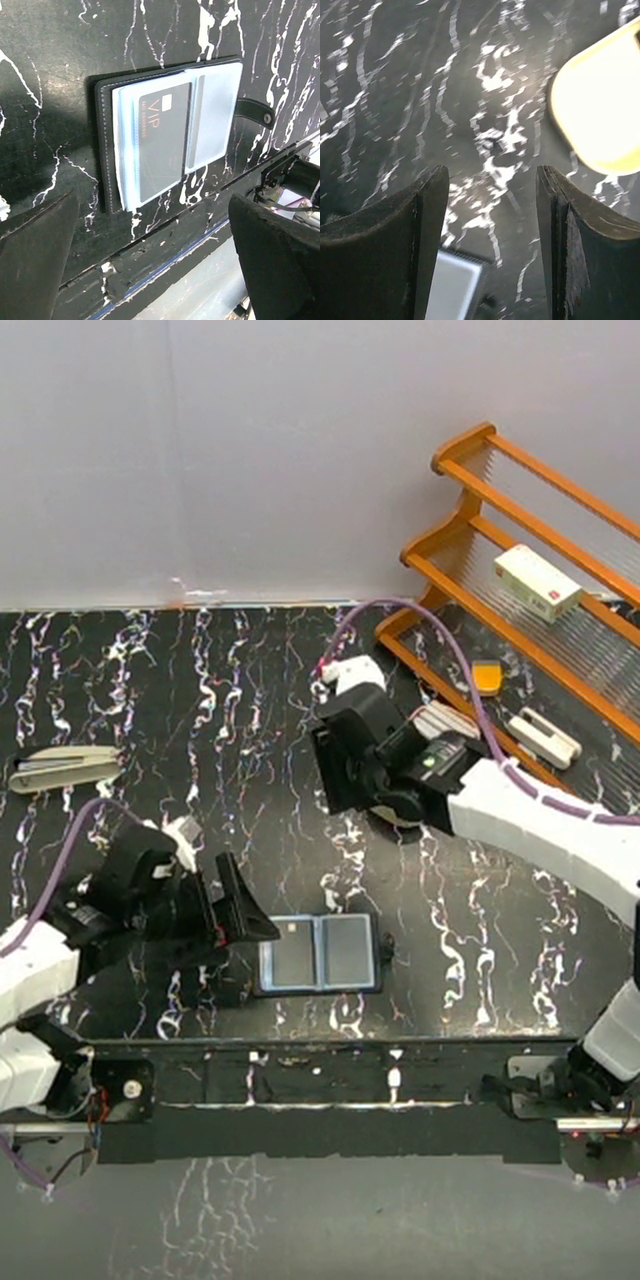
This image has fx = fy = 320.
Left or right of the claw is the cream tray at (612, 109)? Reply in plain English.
It's right for the cream tray at (612, 109).
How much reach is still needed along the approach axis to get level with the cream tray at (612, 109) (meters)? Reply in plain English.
Roughly 0.112 meters.
